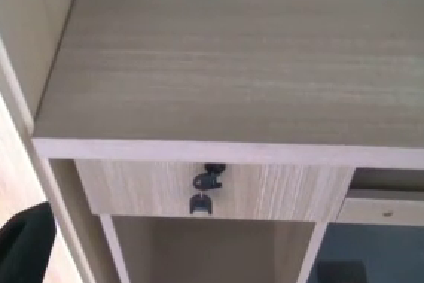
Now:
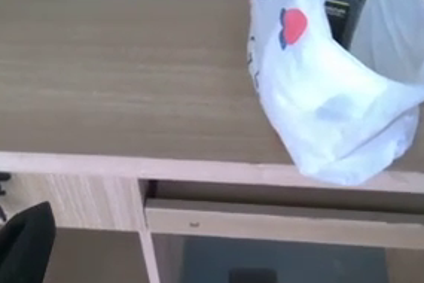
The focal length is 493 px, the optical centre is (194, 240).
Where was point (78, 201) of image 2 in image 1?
[280, 193]
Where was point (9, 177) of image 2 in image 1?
[224, 169]
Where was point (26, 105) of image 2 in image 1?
[246, 96]
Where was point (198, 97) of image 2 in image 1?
[415, 87]
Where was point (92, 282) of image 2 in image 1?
[196, 277]
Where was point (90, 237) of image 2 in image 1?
[186, 233]
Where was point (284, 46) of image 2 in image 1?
out of view
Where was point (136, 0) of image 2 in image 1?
out of view
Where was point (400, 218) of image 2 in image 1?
out of view
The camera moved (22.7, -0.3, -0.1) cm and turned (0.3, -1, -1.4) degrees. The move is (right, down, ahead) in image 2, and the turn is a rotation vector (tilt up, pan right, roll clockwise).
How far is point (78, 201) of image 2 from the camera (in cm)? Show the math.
In image 1: (280, 193)
Lens distortion: small
With the camera's turn undone = (280, 193) rotated by (-0.3, 1, 1.4) degrees = (290, 198)
Parallax in x = 290 - 78 = 212 px
Pixels from centre = 290 - 194 = 96 px
Depth = (focal length * move right - pixels from centre * move ahead) / parallax = (493 * 22.7 - 96 * (-0.1)) / 212 = (11191.1 - (-9.6)) / 212 = 11200.7 / 212 = 52.8 cm
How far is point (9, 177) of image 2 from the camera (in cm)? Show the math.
In image 1: (224, 169)
Lens distortion: small
With the camera's turn undone = (224, 169) rotated by (-0.3, 1, 1.4) degrees = (234, 172)
Parallax in x = 234 - 9 = 225 px
Pixels from centre = 234 - 194 = 40 px
Depth = (focal length * move right - pixels from centre * move ahead) / parallax = (493 * 22.7 - 40 * (-0.1)) / 225 = (11191.1 - (-4)) / 225 = 11195.1 / 225 = 49.8 cm
